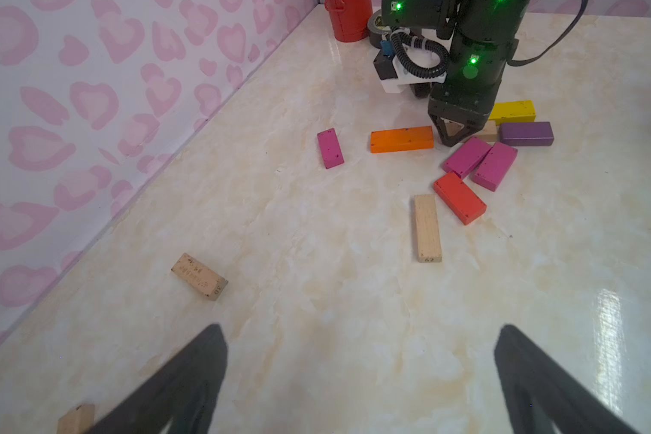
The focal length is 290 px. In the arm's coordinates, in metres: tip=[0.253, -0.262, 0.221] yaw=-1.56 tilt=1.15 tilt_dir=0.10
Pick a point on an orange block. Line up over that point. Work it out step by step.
Orange block: at (467, 206)
Going straight down, the gripper lands at: (409, 388)
Offset right in the picture: about 0.086 m
Offset up in the picture: about 0.160 m
Picture right, in the arm's axes = (cos(yaw), sin(yaw)) = (cos(-1.56), sin(-1.56)) = (0.011, -1.000)
Picture up, in the arm's axes = (-sin(yaw), cos(yaw)) = (1.000, 0.011)
Move = offset right * picture right + offset up * picture up = 0.086 * (0.011, -1.000) + 0.160 * (1.000, 0.011) = (0.161, -0.084) m
Goal = tip + move = (0.253, -0.262) + (0.161, -0.084) = (0.414, -0.346) m
Length of the move = sqrt(0.161^2 + (-0.084)^2) = 0.182 m
Lined up already (within 0.02 m)? 0.182 >= 0.02, so no
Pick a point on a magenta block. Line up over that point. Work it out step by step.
Magenta block: at (499, 159)
Going straight down, the gripper lands at: (409, 388)
Offset right in the picture: about 0.135 m
Offset up in the picture: about 0.216 m
Picture right, in the arm's axes = (cos(yaw), sin(yaw)) = (cos(-1.56), sin(-1.56)) = (0.011, -1.000)
Picture up, in the arm's axes = (-sin(yaw), cos(yaw)) = (1.000, 0.011)
Move = offset right * picture right + offset up * picture up = 0.135 * (0.011, -1.000) + 0.216 * (1.000, 0.011) = (0.217, -0.133) m
Goal = tip + move = (0.253, -0.262) + (0.217, -0.133) = (0.470, -0.395) m
Length of the move = sqrt(0.217^2 + (-0.133)^2) = 0.255 m
Lined up already (within 0.02 m)? 0.255 >= 0.02, so no
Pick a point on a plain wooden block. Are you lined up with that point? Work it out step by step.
Plain wooden block: at (430, 254)
Going straight down, the gripper lands at: (409, 388)
Offset right in the picture: about 0.035 m
Offset up in the picture: about 0.110 m
Picture right, in the arm's axes = (cos(yaw), sin(yaw)) = (cos(-1.56), sin(-1.56)) = (0.011, -1.000)
Picture up, in the arm's axes = (-sin(yaw), cos(yaw)) = (1.000, 0.011)
Move = offset right * picture right + offset up * picture up = 0.035 * (0.011, -1.000) + 0.110 * (1.000, 0.011) = (0.110, -0.034) m
Goal = tip + move = (0.253, -0.262) + (0.110, -0.034) = (0.363, -0.296) m
Length of the move = sqrt(0.110^2 + (-0.034)^2) = 0.115 m
Lined up (within 0.02 m)? 0.115 >= 0.02, so no
